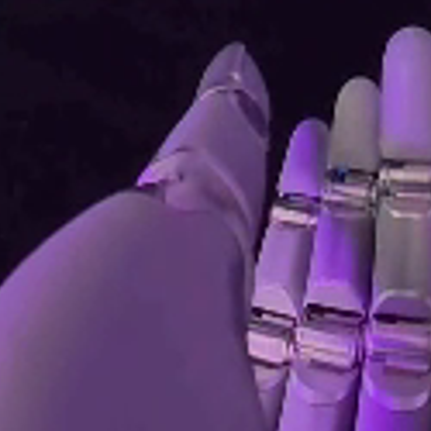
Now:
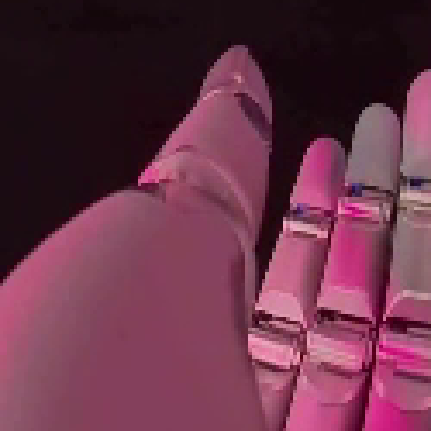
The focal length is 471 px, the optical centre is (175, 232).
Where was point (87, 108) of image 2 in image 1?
[93, 133]
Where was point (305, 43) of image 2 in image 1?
[304, 67]
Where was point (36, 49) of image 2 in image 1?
[42, 75]
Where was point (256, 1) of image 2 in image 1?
[257, 26]
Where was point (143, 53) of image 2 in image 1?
[146, 78]
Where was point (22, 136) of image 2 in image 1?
[29, 160]
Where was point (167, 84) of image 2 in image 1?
[170, 109]
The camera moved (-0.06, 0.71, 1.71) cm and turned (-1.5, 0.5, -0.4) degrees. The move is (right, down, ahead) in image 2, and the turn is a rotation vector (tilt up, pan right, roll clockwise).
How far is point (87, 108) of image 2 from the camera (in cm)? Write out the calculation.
Same point in image 1: (93, 133)
Lens distortion: too large to triangulate
Estimated depth ≈ 71.3 cm
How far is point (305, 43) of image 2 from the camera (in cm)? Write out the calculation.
Same point in image 1: (304, 67)
Lens distortion: too large to triangulate
Estimated depth ≈ 65.2 cm
